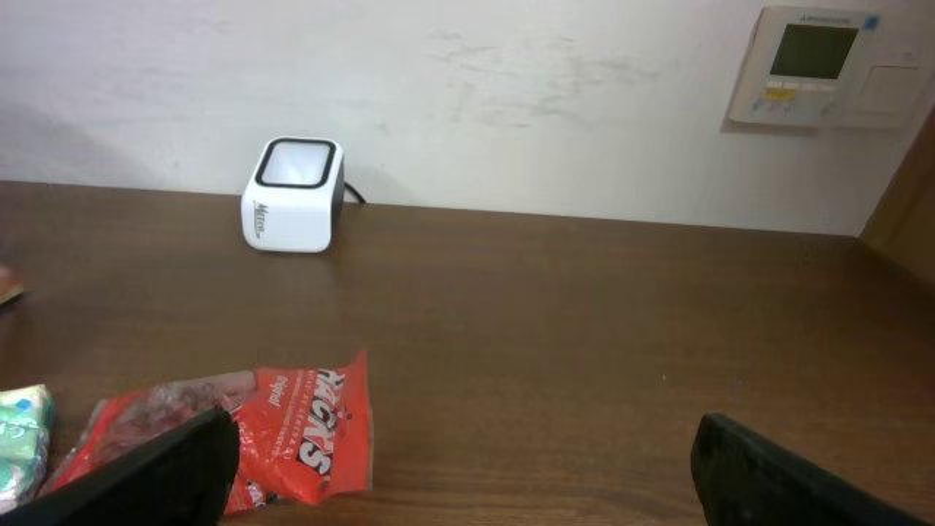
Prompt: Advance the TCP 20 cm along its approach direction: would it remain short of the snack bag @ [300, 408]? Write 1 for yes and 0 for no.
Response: 0

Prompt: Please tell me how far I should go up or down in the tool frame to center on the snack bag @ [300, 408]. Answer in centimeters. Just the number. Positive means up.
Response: -12.0

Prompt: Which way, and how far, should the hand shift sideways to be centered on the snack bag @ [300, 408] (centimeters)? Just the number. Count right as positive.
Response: -9.5

